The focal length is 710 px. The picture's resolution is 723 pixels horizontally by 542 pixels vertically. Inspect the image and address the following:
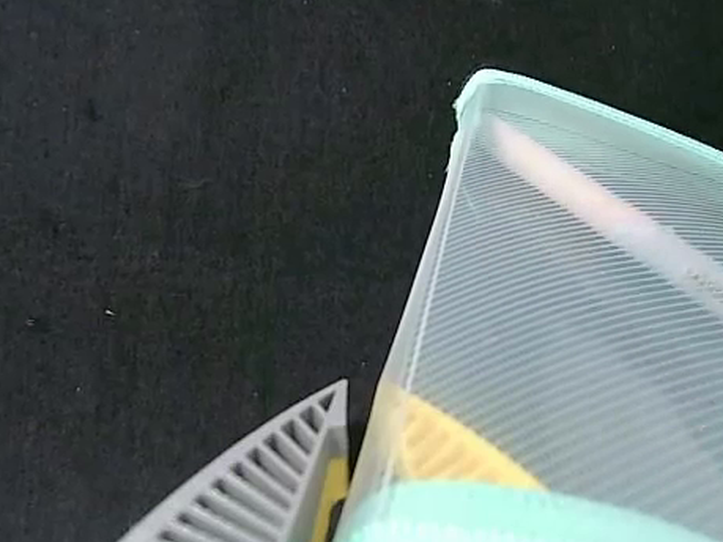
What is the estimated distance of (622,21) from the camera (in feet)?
0.70

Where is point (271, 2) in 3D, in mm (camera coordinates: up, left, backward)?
(80, 27, -219)

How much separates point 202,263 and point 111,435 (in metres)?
0.06

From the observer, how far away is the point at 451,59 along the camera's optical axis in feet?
0.71

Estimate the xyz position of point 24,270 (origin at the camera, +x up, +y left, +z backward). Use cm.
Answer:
(0.0, 10.2, -22.3)

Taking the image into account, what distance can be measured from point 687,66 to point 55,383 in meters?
0.21

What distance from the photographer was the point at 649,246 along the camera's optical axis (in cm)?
21.0

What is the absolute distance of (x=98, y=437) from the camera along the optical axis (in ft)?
0.73

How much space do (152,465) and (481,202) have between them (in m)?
0.13

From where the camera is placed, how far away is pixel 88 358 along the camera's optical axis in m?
0.22

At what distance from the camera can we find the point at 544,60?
215 millimetres

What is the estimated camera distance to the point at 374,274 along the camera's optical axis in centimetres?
21.8

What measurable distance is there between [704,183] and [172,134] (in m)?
0.16

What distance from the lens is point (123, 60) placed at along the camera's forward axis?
8.64 inches

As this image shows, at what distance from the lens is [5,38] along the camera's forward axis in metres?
0.22

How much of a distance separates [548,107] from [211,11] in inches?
4.12

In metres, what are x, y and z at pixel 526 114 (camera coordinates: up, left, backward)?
(0.047, -0.050, -0.215)
